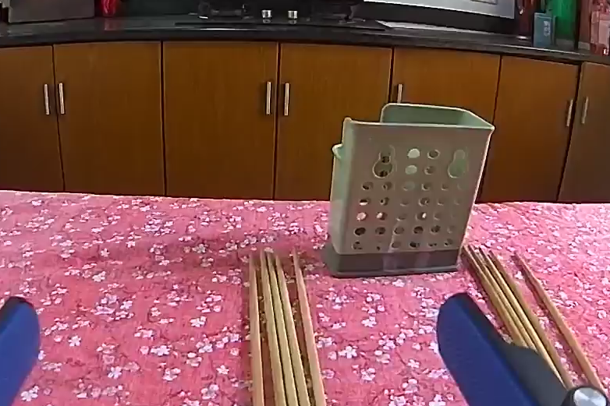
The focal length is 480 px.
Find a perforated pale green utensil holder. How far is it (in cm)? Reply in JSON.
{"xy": [408, 190], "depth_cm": 39.6}
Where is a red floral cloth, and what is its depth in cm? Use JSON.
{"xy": [87, 284], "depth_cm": 39.7}
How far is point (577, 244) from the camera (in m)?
0.469
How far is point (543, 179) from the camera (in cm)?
167.7
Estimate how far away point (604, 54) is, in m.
1.536
